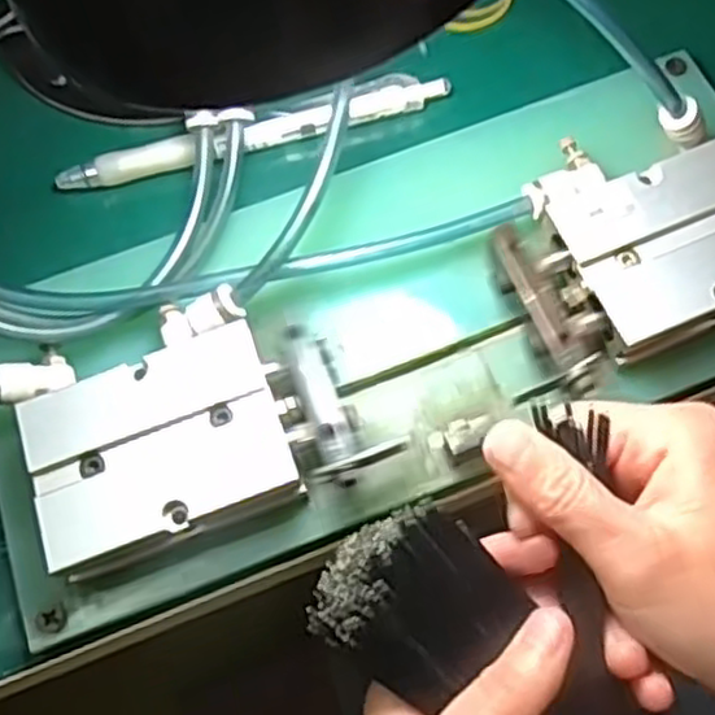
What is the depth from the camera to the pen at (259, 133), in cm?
32.8
